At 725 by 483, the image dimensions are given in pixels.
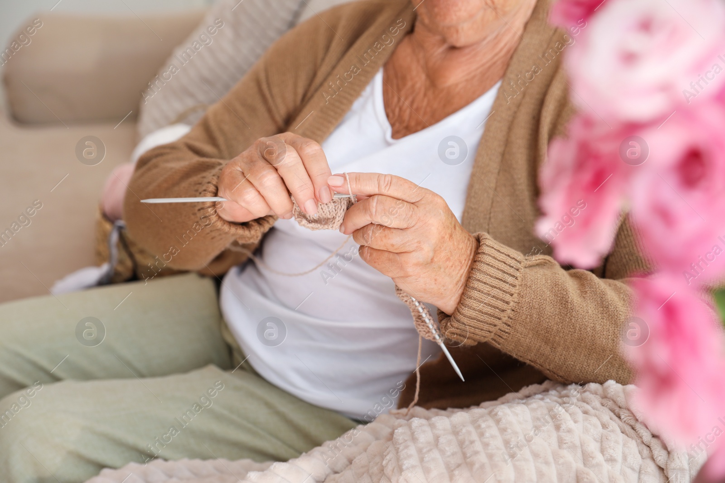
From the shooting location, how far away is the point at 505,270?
2.19ft

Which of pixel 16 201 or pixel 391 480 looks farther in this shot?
pixel 16 201

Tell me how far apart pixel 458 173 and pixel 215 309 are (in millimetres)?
565

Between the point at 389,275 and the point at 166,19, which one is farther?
the point at 166,19

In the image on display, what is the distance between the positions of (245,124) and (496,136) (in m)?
0.47

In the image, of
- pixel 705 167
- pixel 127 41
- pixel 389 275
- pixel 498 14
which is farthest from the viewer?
pixel 127 41

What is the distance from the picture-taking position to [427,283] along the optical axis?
65 centimetres

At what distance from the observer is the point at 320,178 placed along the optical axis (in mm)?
660

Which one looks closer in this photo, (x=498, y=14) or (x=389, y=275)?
(x=389, y=275)

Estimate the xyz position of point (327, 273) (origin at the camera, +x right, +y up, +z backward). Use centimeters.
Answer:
(-6, -5, -91)

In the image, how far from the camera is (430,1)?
32.5 inches

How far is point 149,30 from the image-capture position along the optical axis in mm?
1793

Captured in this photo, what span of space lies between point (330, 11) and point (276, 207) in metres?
0.55

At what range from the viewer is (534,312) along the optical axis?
0.67m

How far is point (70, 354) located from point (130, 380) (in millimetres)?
142

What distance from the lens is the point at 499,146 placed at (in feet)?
2.77

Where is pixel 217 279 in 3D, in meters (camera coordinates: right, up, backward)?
(-0.32, -0.08, -1.18)

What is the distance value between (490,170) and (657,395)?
25.3 inches

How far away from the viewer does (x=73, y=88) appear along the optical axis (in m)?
1.85

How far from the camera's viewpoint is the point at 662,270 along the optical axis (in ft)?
0.73

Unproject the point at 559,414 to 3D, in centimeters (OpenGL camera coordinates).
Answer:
(22, -19, -58)

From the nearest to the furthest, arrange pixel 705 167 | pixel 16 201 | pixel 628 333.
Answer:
pixel 705 167 → pixel 628 333 → pixel 16 201

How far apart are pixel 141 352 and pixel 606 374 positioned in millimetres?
782
